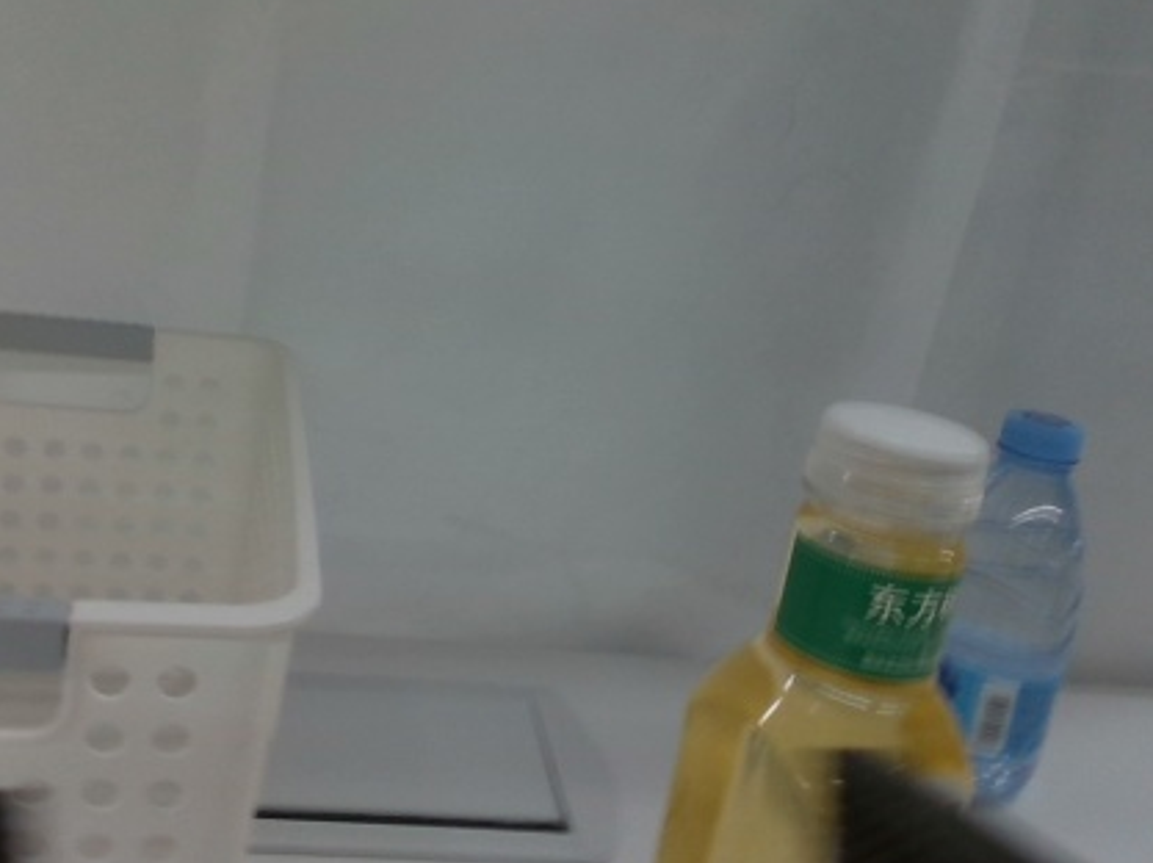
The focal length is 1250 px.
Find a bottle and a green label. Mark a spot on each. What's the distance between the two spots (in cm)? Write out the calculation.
Bottle: pixel (825, 690), depth: about 27.5 cm
Green label: pixel (861, 615), depth: about 26.6 cm
Difference in the image plane: about 1.9 cm
Depth difference = 27.5 - 26.6 = 0.9 cm
Straight-line distance = sqrt(difference in the image plane^2 + depth difference^2) = sqrt(1.9^2 + 0.9^2) = 2.1 cm
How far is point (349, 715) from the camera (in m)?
0.47
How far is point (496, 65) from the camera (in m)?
0.49
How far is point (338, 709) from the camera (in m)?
0.48
